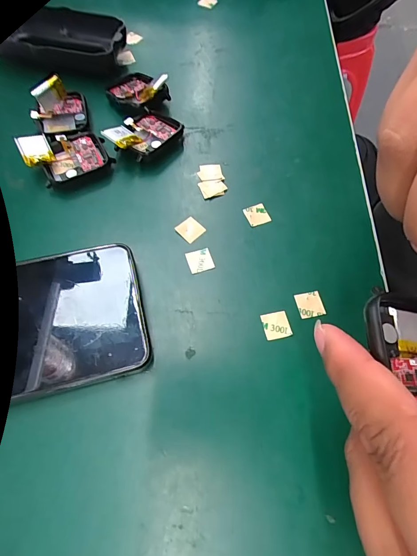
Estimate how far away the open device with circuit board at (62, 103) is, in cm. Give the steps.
Edges: (55, 73), (55, 135)
Physical size ≈ 4.4 cm
Apparent size = 135 - 73 = 62 px
Focal length ≈ 340 px
Distance from the camera = focal length · physical size / apparent size = 340 · 4.4 / 62 = 24.1 cm
